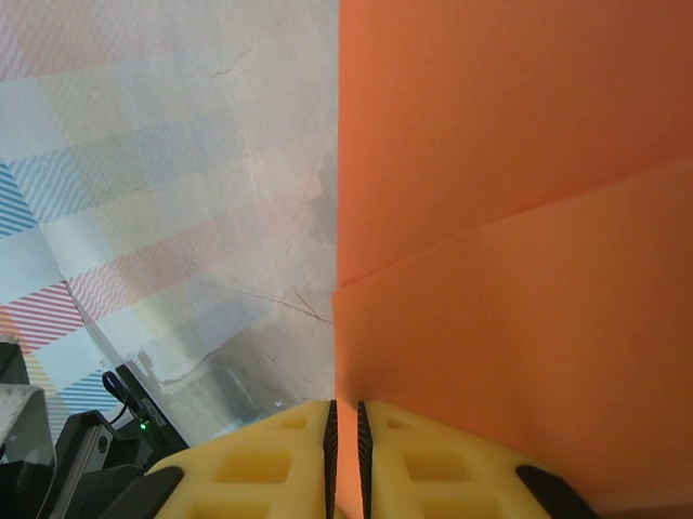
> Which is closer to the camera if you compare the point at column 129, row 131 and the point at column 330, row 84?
the point at column 330, row 84
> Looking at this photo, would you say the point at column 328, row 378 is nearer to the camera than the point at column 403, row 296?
no
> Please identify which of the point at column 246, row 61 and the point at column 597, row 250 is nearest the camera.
the point at column 597, row 250
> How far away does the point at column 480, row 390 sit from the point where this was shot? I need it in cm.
6.6 centimetres
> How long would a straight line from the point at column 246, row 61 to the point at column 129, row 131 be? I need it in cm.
7.8 centimetres
